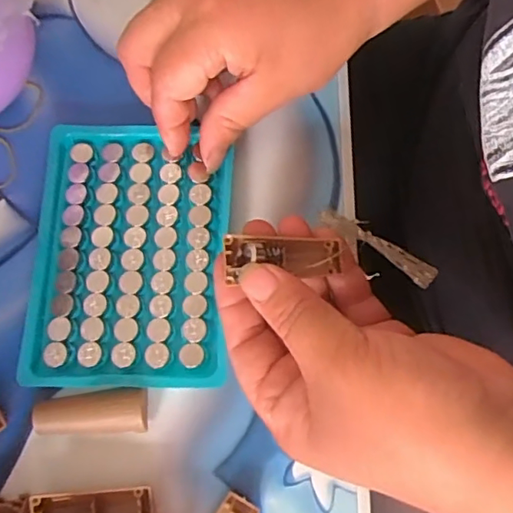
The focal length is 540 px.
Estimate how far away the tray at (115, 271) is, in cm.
26.5
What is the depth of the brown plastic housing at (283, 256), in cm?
22.5
